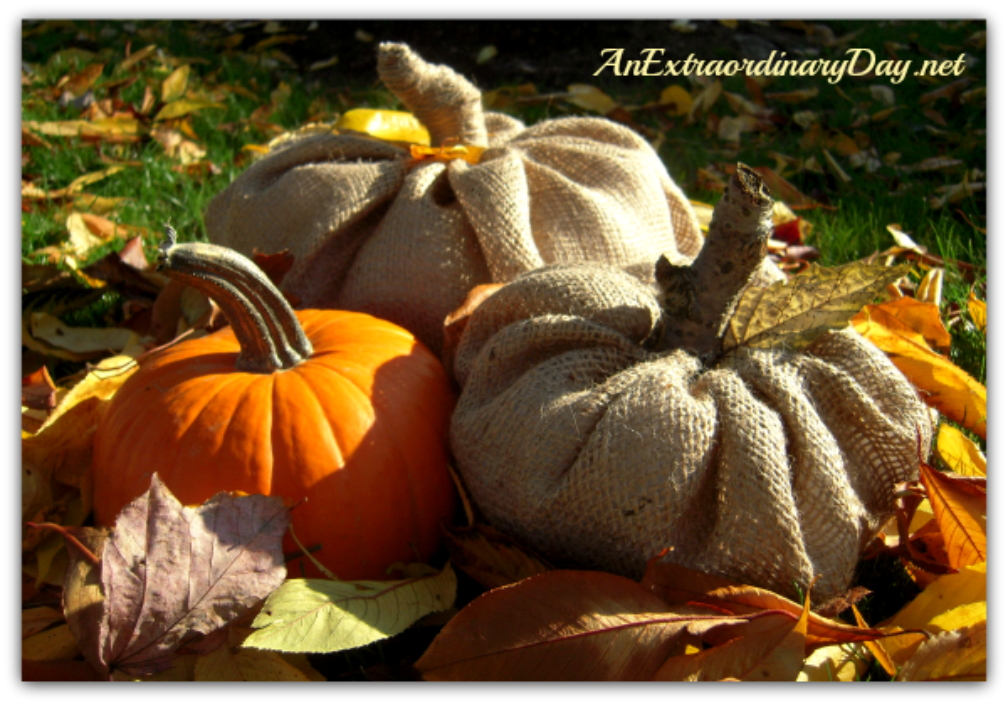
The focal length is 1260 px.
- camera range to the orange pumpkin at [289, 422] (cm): 47
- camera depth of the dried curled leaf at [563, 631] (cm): 43
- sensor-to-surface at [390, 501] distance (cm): 47
